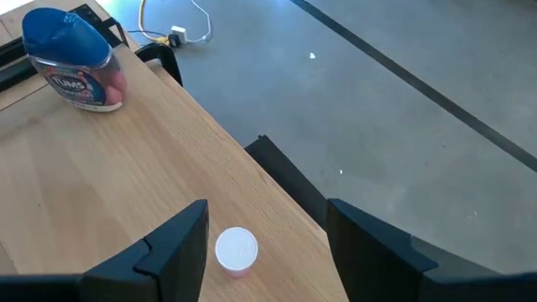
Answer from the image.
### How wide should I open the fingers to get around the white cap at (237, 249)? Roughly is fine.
1 inch

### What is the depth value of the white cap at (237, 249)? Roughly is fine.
7 inches

